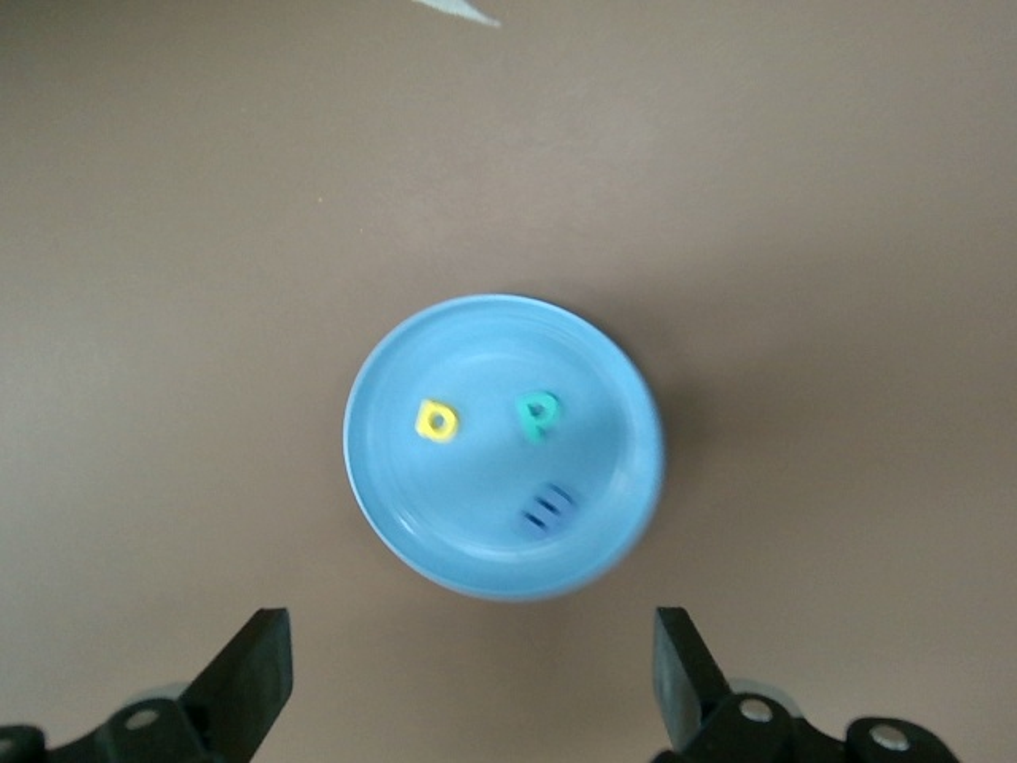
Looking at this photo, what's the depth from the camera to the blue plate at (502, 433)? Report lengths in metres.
0.394 metres

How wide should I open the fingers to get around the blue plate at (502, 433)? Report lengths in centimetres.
19.6 centimetres

